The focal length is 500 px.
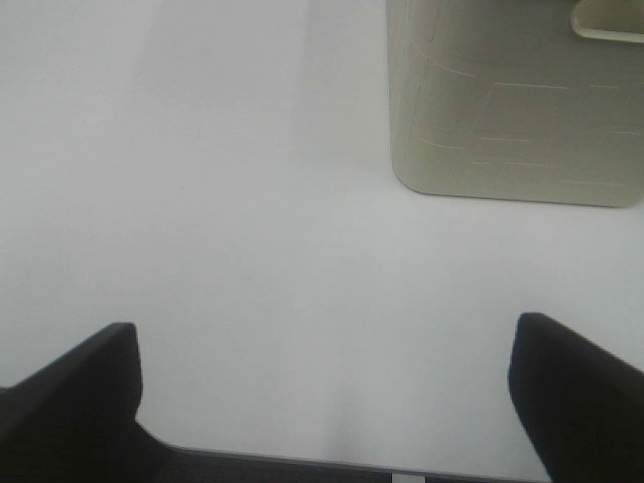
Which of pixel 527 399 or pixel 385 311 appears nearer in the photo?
pixel 527 399

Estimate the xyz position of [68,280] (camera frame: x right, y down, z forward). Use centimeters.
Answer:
(-17.7, 2.7, 35.6)

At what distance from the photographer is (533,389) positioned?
0.111m

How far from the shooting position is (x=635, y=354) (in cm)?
33.9

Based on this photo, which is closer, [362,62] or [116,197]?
[116,197]

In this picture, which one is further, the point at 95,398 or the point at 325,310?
the point at 325,310

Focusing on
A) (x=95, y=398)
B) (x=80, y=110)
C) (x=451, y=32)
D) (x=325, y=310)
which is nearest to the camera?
(x=95, y=398)

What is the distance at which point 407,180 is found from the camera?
40.3 centimetres

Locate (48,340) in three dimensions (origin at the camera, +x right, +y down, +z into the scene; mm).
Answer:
(-177, 64, 332)

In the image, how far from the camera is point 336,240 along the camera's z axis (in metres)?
0.382

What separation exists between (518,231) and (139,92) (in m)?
0.353

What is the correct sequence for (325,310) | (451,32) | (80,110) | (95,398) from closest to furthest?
(95,398) → (451,32) → (325,310) → (80,110)

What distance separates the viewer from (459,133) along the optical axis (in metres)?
0.340

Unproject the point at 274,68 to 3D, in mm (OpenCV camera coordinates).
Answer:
(-46, -170, 489)

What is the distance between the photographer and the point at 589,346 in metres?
0.099

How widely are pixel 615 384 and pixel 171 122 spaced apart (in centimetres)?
42.2

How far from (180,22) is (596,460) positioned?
54.4cm

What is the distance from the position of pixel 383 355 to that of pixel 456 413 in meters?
0.055

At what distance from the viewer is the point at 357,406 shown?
0.315m

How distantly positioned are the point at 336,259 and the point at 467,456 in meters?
0.152

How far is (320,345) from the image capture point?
0.336 m

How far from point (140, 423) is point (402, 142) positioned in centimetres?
26.0

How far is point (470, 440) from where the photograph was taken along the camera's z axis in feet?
1.006
